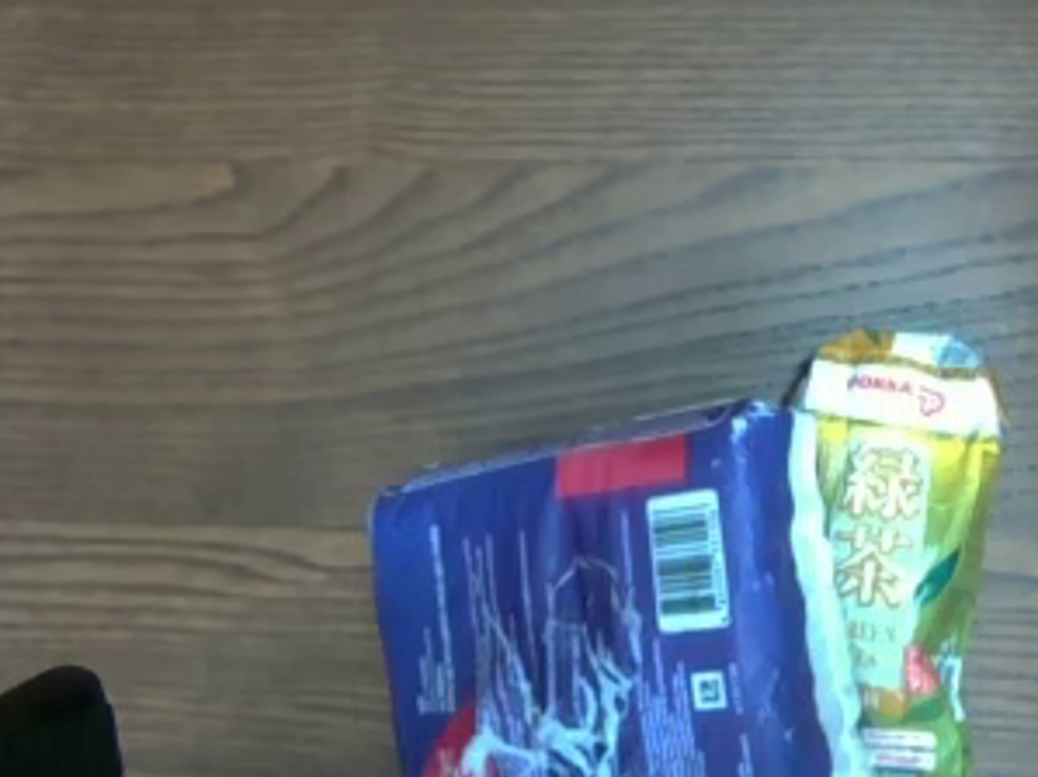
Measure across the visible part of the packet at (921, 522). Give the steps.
Actual size ≈ 12.7 cm
Endpoints: (884, 333), (971, 768)
Size in pixels = √((971 - 884)² + (768 - 333)²) = 444 px
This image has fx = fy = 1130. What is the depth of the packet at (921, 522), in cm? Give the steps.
Depth = focal length · actual size / size in pixels = 1130 · 12.7 / 444 = 32.3 cm
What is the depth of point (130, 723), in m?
0.361
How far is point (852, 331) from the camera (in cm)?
36.8
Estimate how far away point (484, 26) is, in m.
0.391
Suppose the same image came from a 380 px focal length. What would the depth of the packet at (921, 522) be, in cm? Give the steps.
Depth = focal length · actual size / size in pixels = 380 · 12.7 / 444 = 10.9 cm
